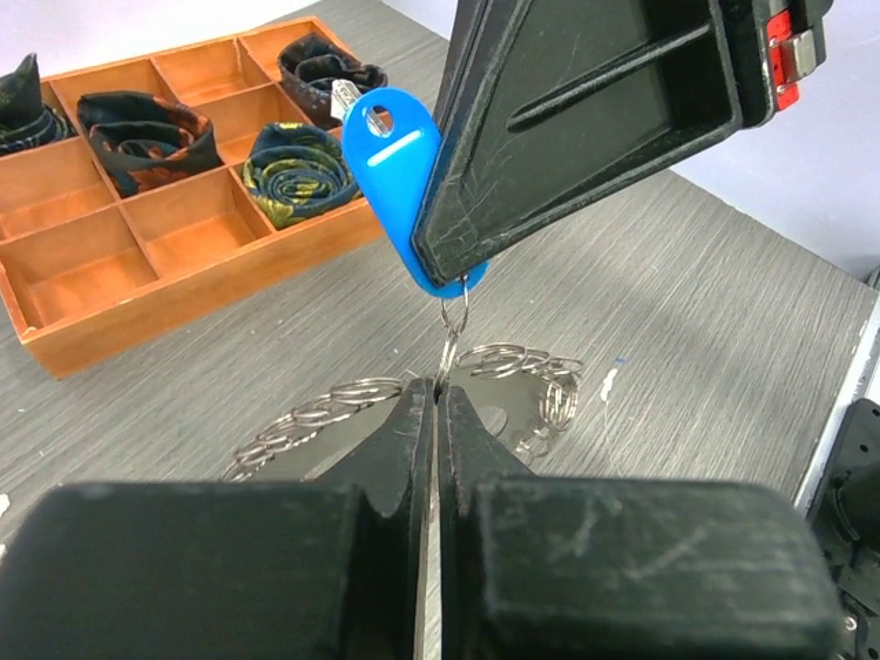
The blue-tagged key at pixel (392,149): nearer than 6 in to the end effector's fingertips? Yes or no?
Yes.
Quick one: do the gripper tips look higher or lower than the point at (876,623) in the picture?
Higher.
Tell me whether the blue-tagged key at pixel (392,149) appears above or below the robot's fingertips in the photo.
Above.
